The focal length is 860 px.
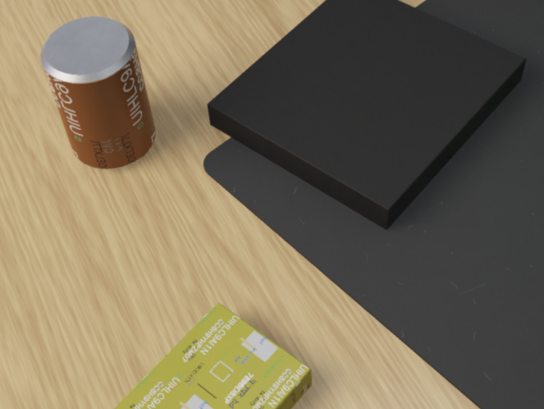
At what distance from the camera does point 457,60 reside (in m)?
0.744

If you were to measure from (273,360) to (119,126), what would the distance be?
23.3 cm

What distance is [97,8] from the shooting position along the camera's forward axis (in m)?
0.857

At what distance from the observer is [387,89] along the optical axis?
2.385ft

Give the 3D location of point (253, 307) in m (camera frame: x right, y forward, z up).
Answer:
(-0.014, 0.640, -0.077)

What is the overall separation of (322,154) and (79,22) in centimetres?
21.9

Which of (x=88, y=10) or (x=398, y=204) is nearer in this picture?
(x=398, y=204)

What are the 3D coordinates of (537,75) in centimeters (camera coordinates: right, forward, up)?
(23.5, 76.7, 11.4)

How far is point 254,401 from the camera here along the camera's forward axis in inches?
22.28

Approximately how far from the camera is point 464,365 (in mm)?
600

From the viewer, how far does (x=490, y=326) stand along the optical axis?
0.618 metres

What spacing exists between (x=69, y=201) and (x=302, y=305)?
0.715 feet

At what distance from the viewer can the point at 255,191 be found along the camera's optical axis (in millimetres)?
703

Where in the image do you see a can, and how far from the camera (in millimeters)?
(99, 91), 652 millimeters

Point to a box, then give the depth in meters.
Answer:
(367, 98), 0.722 meters

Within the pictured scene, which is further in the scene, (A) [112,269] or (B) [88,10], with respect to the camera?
(B) [88,10]

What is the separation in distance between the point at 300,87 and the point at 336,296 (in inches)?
7.62

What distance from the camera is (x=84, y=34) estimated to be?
0.669 m
